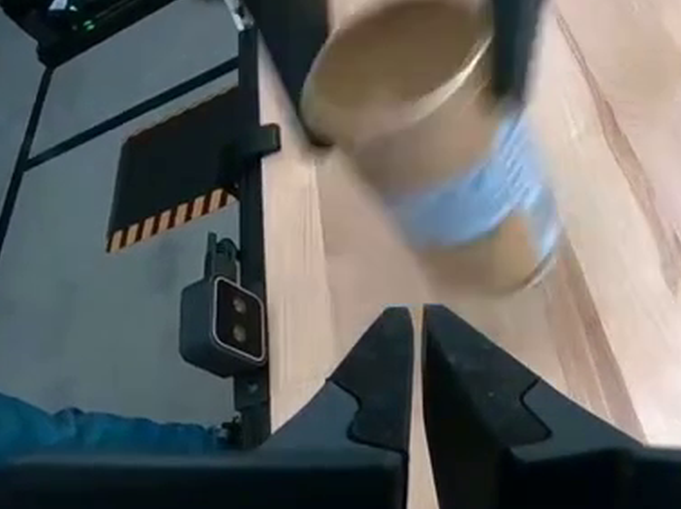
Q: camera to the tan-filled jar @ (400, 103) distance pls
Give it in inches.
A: 6.6 inches
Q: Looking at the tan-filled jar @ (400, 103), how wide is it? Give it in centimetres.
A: 4.9 centimetres
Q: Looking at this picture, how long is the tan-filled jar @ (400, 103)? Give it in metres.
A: 0.108 metres
